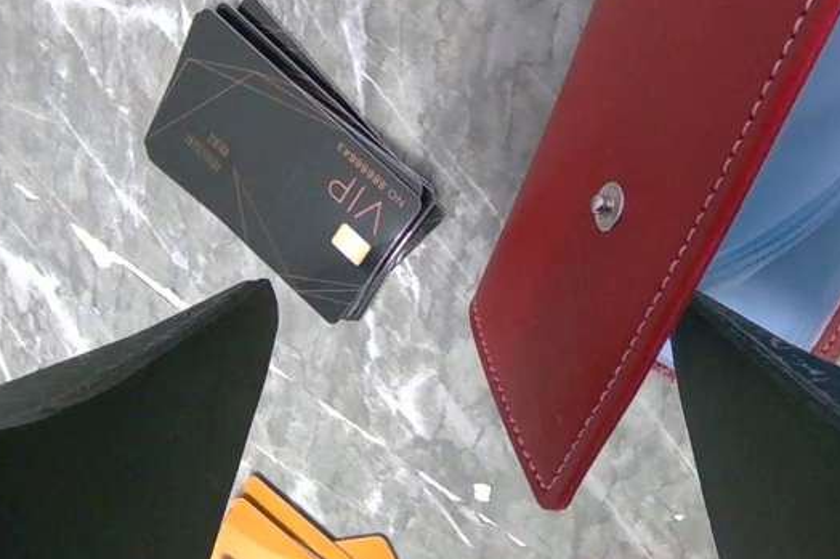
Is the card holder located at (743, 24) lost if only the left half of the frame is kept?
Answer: yes
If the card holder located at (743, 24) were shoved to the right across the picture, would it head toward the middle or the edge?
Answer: the edge
